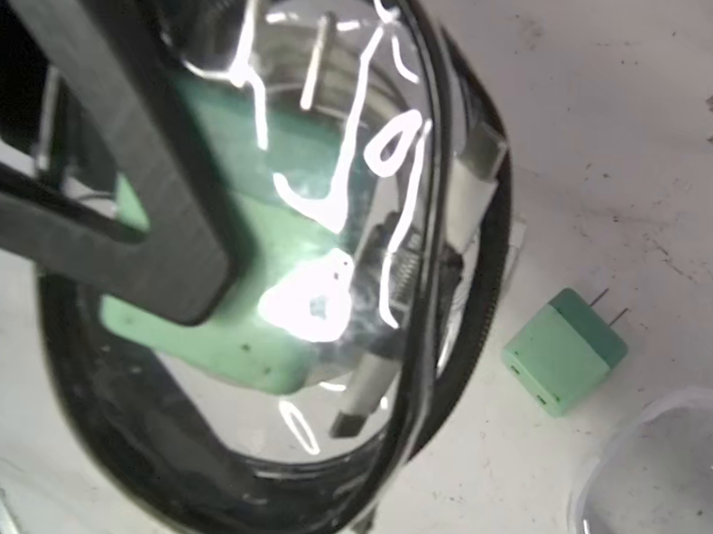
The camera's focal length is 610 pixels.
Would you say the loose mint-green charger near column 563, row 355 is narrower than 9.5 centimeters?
yes
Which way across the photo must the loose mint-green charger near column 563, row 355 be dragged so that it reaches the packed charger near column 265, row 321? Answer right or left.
left
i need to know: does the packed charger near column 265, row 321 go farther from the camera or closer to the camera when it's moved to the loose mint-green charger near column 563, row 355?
farther
